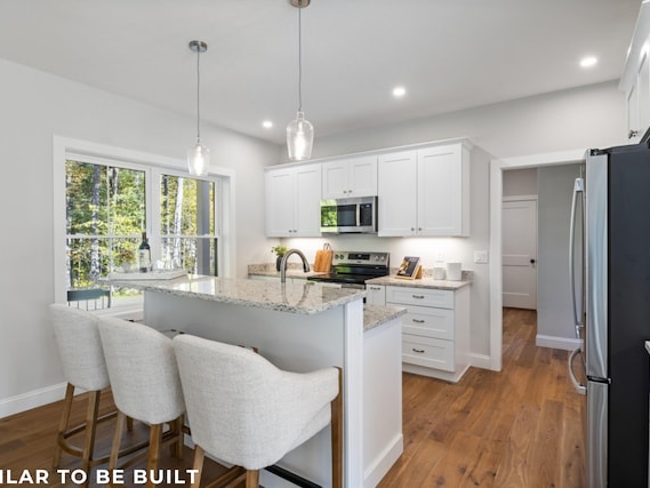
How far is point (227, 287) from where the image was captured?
2004 mm

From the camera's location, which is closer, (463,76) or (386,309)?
(386,309)

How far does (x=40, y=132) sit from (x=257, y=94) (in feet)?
6.04

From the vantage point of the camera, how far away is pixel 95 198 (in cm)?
347

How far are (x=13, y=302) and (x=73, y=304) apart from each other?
509 mm

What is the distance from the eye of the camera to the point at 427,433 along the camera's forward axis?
256cm

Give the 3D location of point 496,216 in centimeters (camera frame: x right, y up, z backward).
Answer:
(176, 28, -378)

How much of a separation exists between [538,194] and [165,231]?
4500mm

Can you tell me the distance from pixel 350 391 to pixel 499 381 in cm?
248

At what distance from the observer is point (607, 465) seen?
1.74 meters

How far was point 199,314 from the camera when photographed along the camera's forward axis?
7.77 ft

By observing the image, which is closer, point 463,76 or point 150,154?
point 463,76

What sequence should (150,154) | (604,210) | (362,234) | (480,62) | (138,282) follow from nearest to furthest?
(604,210)
(138,282)
(480,62)
(150,154)
(362,234)

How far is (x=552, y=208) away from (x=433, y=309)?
2283mm

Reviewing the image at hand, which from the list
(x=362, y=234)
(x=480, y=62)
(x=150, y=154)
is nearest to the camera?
(x=480, y=62)

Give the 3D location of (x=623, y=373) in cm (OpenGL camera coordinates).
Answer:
(137, -59, -170)

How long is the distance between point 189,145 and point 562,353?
4.94m

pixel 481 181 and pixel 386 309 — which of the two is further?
pixel 481 181

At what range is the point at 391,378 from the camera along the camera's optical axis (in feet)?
7.12

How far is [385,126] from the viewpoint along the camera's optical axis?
446 cm

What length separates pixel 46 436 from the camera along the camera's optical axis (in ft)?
8.24

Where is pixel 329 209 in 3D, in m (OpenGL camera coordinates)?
(0.05, 0.43, -4.54)

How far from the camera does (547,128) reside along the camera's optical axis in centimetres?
355
